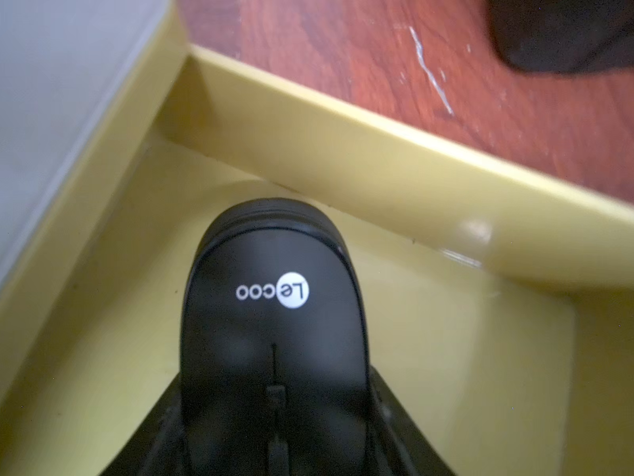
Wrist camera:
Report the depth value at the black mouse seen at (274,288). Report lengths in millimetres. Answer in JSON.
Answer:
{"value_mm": 69}
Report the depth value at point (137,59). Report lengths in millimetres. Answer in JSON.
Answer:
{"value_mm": 53}
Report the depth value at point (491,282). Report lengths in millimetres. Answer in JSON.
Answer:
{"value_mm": 126}
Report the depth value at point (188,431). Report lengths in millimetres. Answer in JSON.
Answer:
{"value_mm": 63}
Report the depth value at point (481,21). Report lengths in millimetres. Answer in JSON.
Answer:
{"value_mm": 162}
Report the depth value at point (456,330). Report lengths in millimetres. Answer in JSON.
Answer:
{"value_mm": 119}
